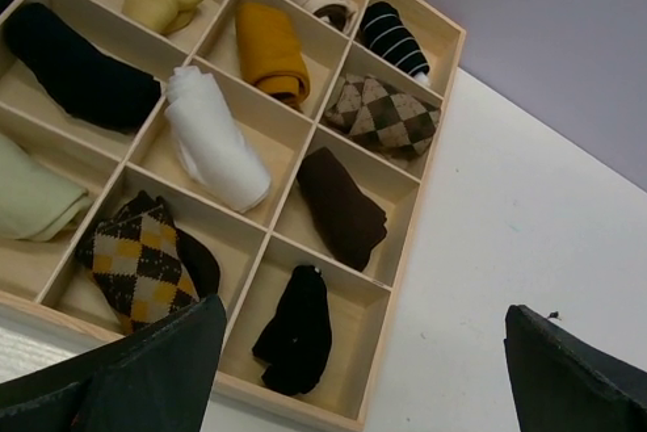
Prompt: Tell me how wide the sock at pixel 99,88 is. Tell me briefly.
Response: Somewhere near 5 centimetres.

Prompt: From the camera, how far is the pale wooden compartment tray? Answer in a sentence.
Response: I'd estimate 39 centimetres.

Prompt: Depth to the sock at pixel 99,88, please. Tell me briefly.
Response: Maybe 37 centimetres.

